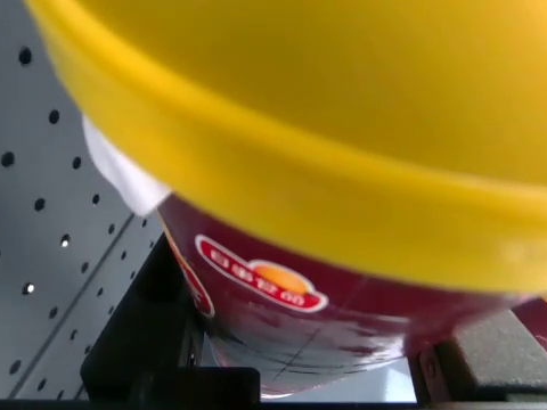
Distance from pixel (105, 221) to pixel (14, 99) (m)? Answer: 0.079 m.
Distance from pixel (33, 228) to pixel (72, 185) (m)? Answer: 0.024 m.
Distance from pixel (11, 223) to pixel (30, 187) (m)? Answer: 0.014 m.
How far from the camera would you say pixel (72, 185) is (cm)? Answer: 15.4 cm.
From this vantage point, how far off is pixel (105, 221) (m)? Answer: 0.184 m.
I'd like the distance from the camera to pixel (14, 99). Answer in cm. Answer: 11.8 cm.
